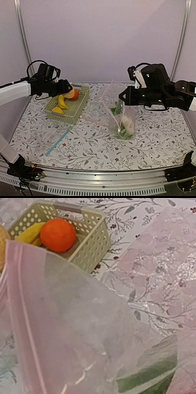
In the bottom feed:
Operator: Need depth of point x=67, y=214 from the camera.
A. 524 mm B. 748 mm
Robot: A.
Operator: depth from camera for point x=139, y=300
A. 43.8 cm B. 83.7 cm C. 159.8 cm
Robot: A.
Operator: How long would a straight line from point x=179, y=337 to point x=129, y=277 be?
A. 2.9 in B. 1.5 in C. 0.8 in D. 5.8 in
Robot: D.
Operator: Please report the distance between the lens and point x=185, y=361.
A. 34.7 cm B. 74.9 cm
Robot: A.
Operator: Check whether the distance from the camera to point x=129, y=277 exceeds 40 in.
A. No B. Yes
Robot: A.
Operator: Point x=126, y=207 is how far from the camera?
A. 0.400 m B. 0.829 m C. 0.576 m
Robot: C.
